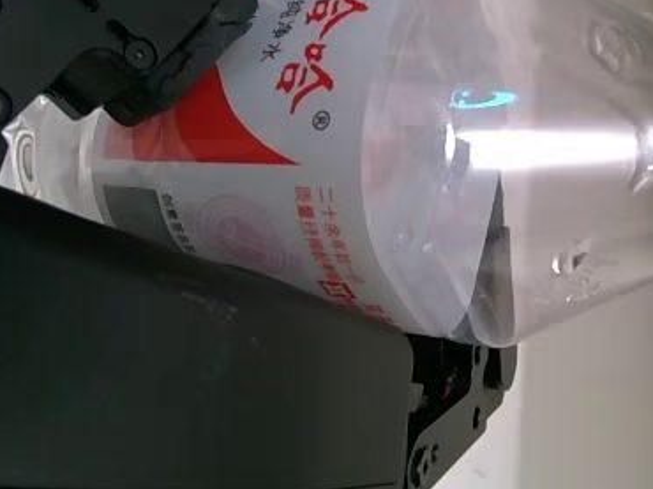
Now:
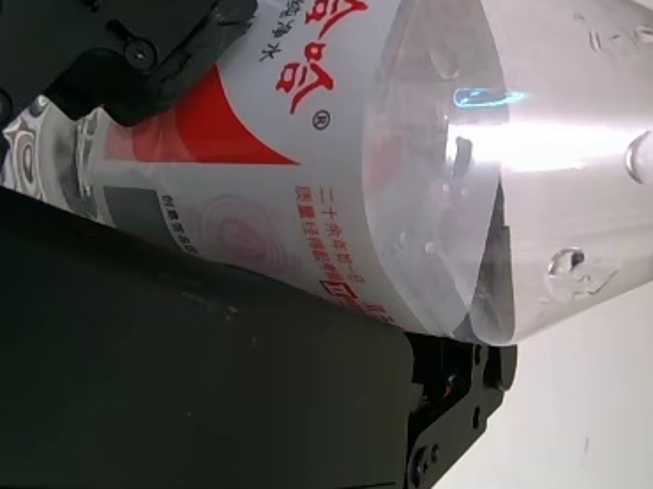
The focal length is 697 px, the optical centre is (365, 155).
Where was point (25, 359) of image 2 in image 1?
on the gripper
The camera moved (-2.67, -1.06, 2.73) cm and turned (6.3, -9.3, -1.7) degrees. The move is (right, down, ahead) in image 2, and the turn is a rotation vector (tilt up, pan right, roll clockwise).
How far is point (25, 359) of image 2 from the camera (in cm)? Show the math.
Match in image 1: it moves with the camera, so can't triangulate
Depth by eye ≈ 5.5 cm
